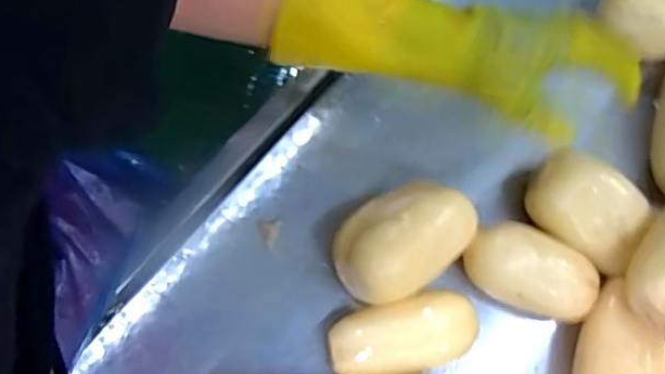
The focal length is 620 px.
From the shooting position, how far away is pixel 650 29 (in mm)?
556

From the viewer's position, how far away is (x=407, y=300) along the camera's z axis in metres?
0.48

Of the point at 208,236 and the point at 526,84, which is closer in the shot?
the point at 526,84

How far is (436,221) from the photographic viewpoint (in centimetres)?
46.4

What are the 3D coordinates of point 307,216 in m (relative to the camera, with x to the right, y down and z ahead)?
(-0.021, 0.026, 0.540)

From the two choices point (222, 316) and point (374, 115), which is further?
point (374, 115)

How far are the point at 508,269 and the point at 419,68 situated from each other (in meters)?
0.18

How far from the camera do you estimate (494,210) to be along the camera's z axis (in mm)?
557

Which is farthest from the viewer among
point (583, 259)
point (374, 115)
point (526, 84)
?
point (374, 115)

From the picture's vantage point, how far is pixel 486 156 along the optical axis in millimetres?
554

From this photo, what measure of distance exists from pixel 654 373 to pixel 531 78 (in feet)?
0.82

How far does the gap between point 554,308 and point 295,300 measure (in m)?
0.21

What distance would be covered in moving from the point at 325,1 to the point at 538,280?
0.27 m

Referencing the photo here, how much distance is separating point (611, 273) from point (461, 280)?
12.6cm

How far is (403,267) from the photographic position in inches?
18.07

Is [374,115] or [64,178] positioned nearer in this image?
[64,178]

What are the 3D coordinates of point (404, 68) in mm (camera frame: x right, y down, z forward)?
(50, -82, 435)

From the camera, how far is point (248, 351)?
0.51m

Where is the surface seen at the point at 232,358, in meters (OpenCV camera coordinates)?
(-0.081, 0.140, 0.505)

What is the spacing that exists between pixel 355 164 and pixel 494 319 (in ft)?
0.59

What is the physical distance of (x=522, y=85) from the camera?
445 mm

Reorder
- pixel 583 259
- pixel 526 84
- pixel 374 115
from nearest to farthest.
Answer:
1. pixel 526 84
2. pixel 583 259
3. pixel 374 115

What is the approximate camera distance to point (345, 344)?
0.48 metres
